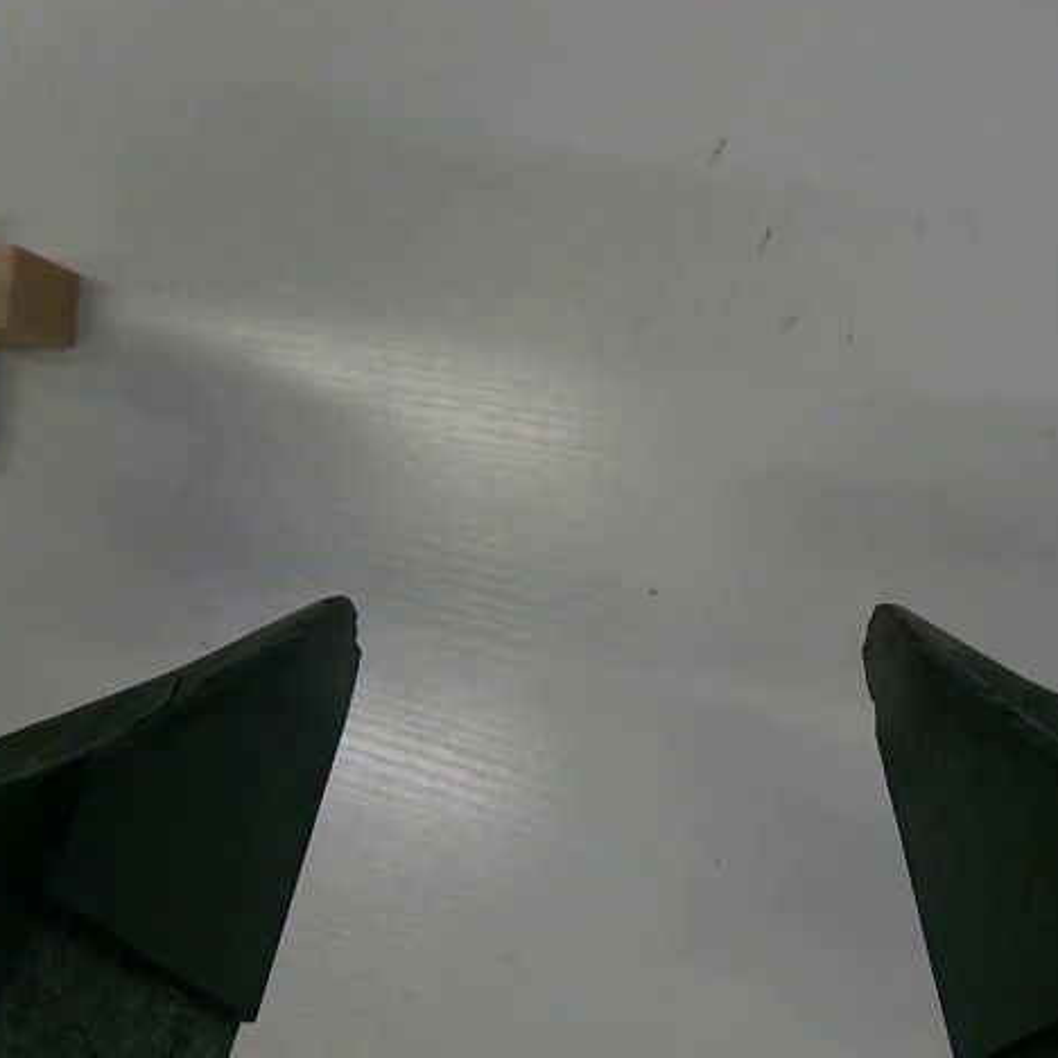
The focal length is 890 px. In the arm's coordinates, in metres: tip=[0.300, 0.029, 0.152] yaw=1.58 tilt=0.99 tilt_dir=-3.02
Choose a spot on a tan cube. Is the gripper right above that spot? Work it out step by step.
Tan cube: pixel (12, 299)
Going straight down, the gripper lands at: (700, 613)
Offset right in the image ≈ -0.236 m
Offset up in the image ≈ 0.108 m
Image right, in the arm's axes = (cos(yaw), sin(yaw)) = (cos(1.58), sin(1.58)) = (-0.009, 1.000)
Image up, in the arm's axes = (-sin(yaw), cos(yaw)) = (-1.000, -0.009)
Move = offset right * image right + offset up * image up = -0.236 * (-0.009, 1.000) + 0.108 * (-1.000, -0.009) = (-0.106, -0.237) m
Target = tip + move = (0.300, 0.029) + (-0.106, -0.237) = (0.194, -0.208) m
Length of the move = sqrt((-0.106)^2 + (-0.237)^2) = 0.260 m
Lined up (within 0.02 m)? 0.260 >= 0.02, so no
